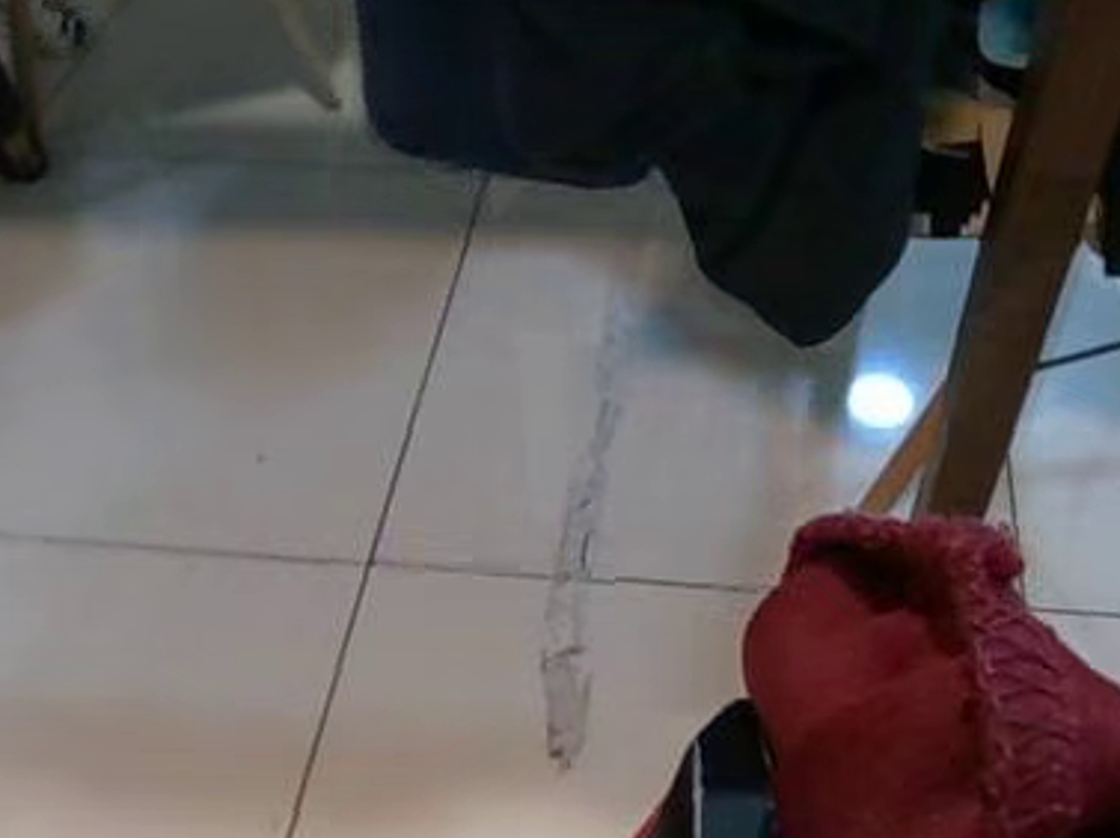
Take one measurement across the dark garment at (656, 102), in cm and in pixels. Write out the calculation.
True size ≈ 17.4 cm
Endpoints: (500, 102), (919, 102)
Size in pixels = 919 − 500 = 419 px
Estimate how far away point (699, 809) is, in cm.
8.0
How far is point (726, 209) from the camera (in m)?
0.558
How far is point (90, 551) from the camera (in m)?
1.024
